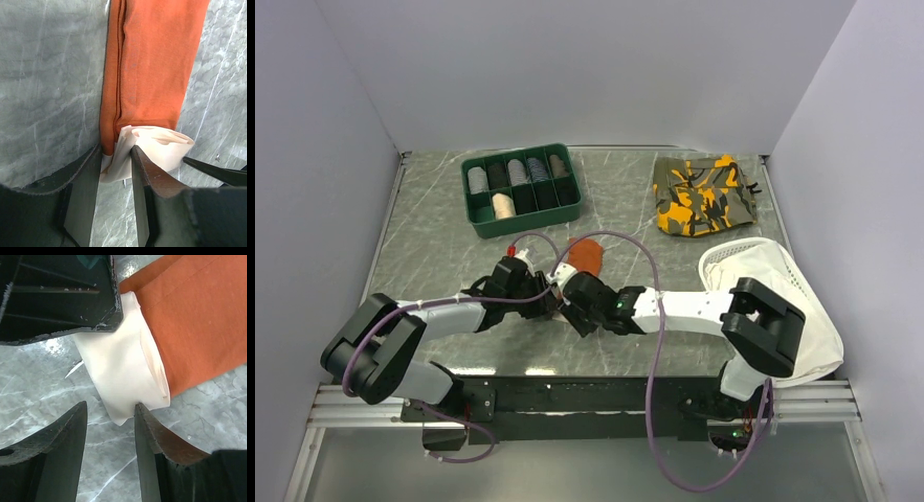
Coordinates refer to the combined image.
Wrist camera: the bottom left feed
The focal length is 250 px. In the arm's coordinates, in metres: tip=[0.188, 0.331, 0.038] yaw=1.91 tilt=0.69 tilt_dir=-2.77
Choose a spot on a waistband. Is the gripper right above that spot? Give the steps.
Waistband: at (120, 366)
Spot straight below the gripper: (110, 404)
Offset right in the image ~ 0.005 m
Offset up in the image ~ 0.025 m
Image right, in the arm's axes = (cos(yaw), sin(yaw)) = (cos(1.91), sin(1.91)) = (-0.333, 0.943)
Image up, in the arm's axes = (-sin(yaw), cos(yaw)) = (-0.943, -0.333)
Move = offset right * image right + offset up * image up = 0.005 * (-0.333, 0.943) + 0.025 * (-0.943, -0.333) = (-0.025, -0.004) m
Target = tip + move = (0.188, 0.331) + (-0.025, -0.004) = (0.163, 0.327) m
Length of the move = sqrt((-0.025)**2 + (-0.004)**2) = 0.025 m
Lined up (within 0.02 m)? 0.025 >= 0.02, so no
